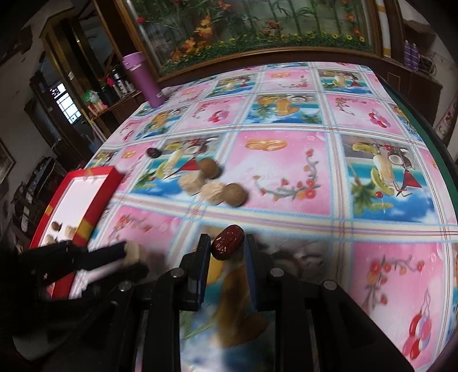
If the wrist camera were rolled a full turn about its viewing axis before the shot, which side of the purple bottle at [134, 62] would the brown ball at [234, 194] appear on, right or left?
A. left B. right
B. right
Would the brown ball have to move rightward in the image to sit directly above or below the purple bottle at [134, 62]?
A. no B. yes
A. no
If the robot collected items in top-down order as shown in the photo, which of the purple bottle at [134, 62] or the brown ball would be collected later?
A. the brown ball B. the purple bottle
A. the brown ball
